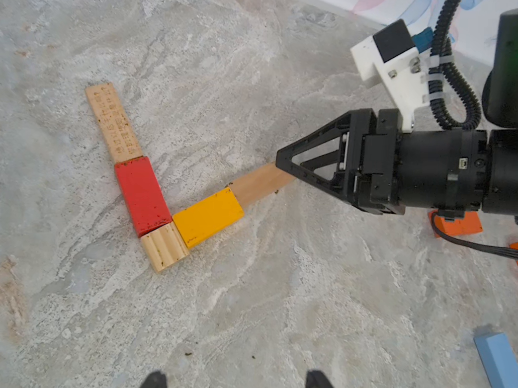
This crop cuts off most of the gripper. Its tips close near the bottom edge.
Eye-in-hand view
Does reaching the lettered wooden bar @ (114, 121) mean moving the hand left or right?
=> Left.
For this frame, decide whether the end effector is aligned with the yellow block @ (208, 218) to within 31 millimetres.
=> Nope.
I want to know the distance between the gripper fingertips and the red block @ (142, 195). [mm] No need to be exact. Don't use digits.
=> Two hundred five millimetres.
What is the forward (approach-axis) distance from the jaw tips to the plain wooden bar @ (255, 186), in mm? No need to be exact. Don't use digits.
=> Two hundred twenty-five millimetres.
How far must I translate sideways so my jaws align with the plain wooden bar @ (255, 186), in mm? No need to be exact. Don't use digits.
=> Right by sixteen millimetres.
